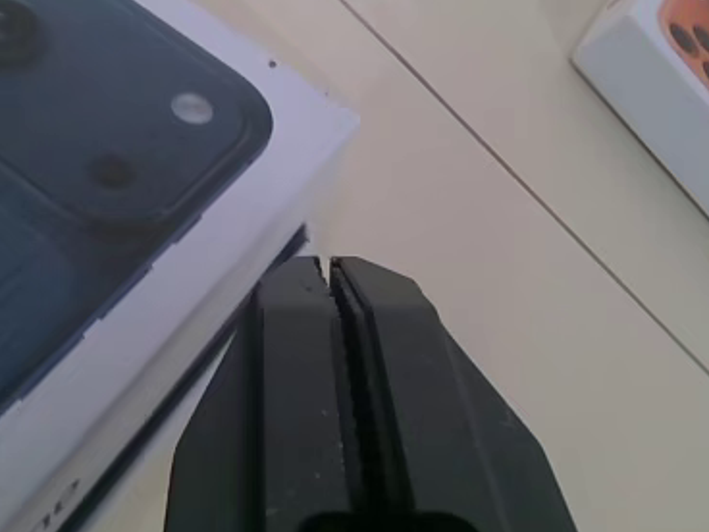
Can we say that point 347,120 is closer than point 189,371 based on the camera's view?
No

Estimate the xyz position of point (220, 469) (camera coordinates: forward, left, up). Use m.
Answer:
(0.064, 0.011, -0.017)

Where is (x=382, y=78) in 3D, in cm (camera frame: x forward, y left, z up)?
(24.1, -0.9, 5.9)

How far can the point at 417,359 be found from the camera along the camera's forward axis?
73mm

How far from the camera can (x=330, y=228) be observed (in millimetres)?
196

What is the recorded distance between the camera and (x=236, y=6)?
0.215 m

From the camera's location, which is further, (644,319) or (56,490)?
(644,319)

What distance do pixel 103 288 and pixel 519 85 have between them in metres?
0.211

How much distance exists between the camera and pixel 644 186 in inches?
12.01

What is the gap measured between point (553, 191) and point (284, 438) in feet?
0.720

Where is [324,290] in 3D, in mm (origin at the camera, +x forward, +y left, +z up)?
(86, 3, -3)

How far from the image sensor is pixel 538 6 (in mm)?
324

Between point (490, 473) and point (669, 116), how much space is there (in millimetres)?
275

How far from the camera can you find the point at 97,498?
0.126m

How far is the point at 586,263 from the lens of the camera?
259 mm

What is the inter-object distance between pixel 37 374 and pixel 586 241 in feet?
0.671

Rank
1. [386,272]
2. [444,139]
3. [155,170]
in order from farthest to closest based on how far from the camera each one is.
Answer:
[444,139]
[155,170]
[386,272]

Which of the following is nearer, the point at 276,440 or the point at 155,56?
the point at 276,440

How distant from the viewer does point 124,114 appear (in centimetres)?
13.0

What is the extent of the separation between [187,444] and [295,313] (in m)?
0.018

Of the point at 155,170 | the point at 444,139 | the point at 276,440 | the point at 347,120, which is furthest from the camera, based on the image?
the point at 444,139

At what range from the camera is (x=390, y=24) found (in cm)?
25.6
